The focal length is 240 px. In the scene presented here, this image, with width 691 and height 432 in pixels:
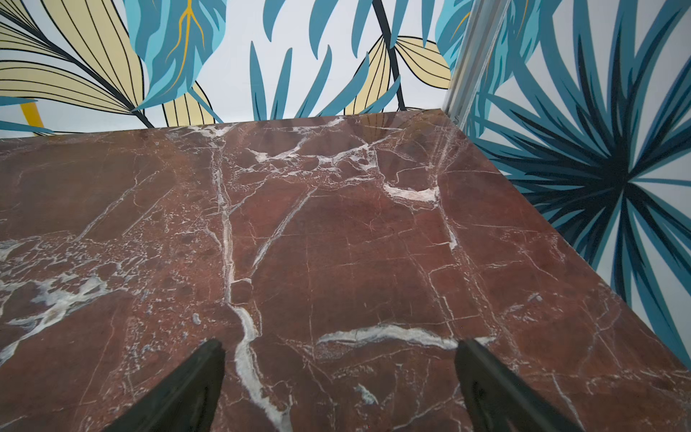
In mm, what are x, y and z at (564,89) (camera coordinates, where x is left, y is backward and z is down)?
(-259, -278, -131)

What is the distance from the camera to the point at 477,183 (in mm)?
296

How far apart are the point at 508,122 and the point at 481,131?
0.187ft

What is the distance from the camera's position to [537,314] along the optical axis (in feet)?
0.635

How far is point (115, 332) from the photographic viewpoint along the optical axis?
179 millimetres

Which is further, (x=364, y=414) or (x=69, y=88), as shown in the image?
(x=69, y=88)

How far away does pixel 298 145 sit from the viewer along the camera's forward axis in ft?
1.137

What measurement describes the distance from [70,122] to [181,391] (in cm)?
51.4

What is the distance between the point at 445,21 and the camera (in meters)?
0.375

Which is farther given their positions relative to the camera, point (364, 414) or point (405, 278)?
point (405, 278)

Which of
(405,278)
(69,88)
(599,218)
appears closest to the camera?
(405,278)

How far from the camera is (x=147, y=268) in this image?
21.4cm

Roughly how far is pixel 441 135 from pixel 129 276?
0.406 m

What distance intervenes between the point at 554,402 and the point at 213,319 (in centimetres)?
24.0

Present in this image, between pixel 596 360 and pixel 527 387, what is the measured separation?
0.568 ft

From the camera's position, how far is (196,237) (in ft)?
0.776

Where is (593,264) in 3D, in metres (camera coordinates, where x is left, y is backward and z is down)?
(-0.282, -0.269, 0.054)

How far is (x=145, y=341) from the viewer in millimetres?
175

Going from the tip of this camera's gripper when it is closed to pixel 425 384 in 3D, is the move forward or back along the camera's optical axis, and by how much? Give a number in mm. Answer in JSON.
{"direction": "forward", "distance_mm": 66}

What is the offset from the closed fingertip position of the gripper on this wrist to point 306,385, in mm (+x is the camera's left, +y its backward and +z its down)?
(22, -65, 56)

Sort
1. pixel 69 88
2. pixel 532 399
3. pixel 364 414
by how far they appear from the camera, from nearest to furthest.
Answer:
pixel 532 399 < pixel 364 414 < pixel 69 88

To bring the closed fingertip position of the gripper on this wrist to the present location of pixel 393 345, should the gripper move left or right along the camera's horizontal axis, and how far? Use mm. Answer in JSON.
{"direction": "right", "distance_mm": 39}

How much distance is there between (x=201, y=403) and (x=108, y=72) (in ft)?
1.503

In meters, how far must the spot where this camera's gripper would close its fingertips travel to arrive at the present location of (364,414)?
0.087

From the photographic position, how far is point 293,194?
0.914 feet

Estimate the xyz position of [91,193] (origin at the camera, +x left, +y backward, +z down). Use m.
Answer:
(0.279, -0.273, -0.019)

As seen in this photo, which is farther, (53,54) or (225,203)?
(53,54)
